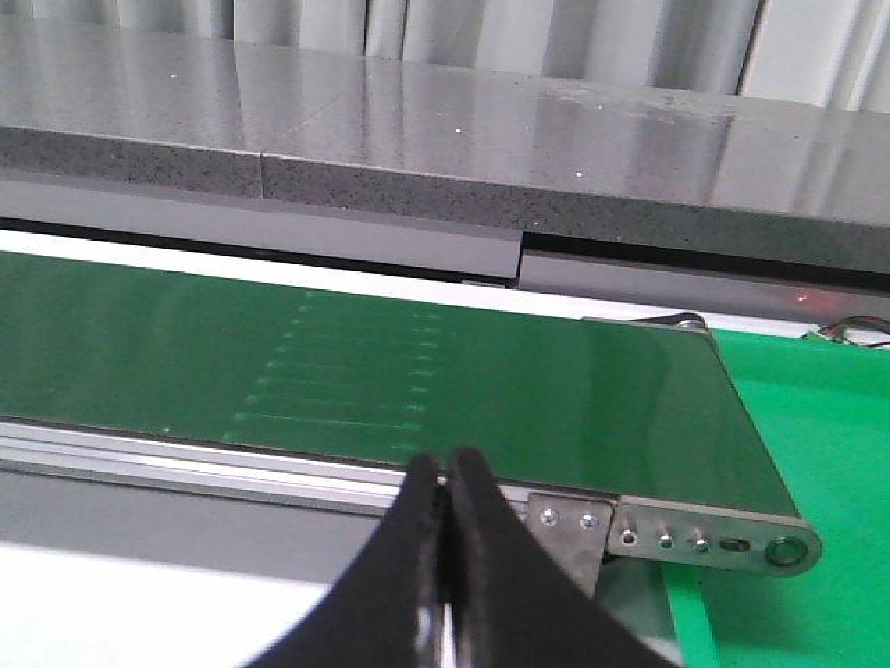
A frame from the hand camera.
| fingertip-to-green tray located at (x=821, y=444) lateral offset | right 23.4 cm |
| the green tray located at (x=821, y=444) forward distance from tips along the tool axis | 28.2 cm |
